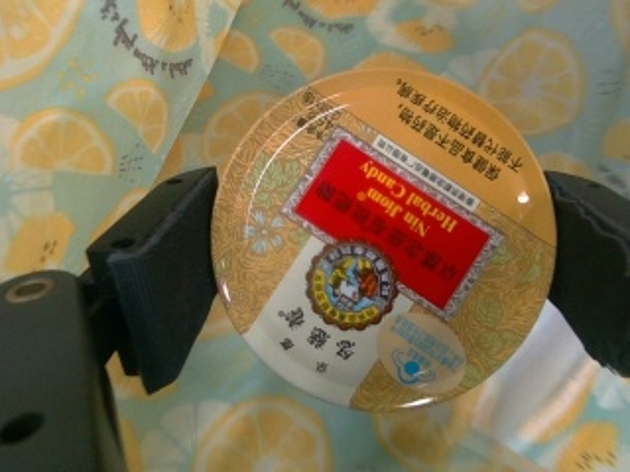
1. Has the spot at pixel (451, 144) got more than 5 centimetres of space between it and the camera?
Yep.
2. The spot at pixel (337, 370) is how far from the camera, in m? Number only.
0.079
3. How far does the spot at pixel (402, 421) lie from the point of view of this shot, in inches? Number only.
6.4
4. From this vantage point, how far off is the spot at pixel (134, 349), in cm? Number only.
7.1
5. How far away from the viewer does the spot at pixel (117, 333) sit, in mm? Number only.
71
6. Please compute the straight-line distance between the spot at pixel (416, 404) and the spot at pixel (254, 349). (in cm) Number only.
3.2
